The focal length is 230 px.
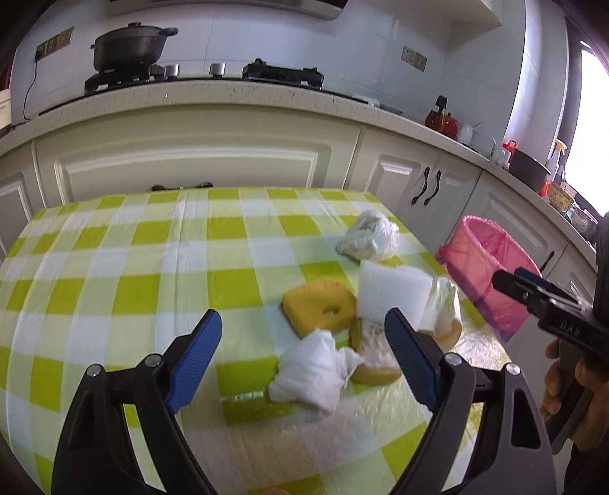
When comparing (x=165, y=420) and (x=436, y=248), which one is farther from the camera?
(x=436, y=248)

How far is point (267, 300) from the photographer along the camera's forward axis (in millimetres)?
245

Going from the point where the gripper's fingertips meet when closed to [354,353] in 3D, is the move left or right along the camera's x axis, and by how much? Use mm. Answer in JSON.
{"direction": "right", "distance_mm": 43}

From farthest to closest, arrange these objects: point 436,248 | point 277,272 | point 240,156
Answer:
point 436,248 > point 240,156 > point 277,272

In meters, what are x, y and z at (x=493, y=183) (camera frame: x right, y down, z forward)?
(0.712, -0.251, 0.637)

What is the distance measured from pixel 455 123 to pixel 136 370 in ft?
4.382

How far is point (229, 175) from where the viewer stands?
1.439 feet

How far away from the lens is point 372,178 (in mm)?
561

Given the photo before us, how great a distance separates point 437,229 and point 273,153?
0.708m

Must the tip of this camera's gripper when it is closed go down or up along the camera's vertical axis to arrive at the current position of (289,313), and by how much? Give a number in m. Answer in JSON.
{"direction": "down", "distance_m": 0.023}

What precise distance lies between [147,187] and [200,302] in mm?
318

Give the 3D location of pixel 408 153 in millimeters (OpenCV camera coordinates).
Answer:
(278, -257, 540)

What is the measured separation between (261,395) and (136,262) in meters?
0.215

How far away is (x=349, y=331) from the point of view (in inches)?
9.13

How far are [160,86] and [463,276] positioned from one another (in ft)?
1.976

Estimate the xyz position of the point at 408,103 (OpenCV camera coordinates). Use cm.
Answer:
(57.3, -79.8, 99.9)

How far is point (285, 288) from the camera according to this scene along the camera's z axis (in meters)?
0.263

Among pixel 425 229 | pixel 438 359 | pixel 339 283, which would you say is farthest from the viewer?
pixel 425 229

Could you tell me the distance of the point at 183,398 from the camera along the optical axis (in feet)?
0.212

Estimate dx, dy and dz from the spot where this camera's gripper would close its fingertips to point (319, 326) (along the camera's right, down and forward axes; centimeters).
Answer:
(1.4, 3.1, 6.6)

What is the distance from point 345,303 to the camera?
22.1 cm

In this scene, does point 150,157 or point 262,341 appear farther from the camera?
point 150,157

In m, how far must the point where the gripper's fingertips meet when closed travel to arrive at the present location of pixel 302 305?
0.082

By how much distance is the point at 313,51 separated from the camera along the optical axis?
72.3 cm

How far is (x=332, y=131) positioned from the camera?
442 mm

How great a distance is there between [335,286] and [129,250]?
0.877 feet

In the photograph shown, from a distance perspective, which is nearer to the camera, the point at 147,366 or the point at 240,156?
the point at 147,366
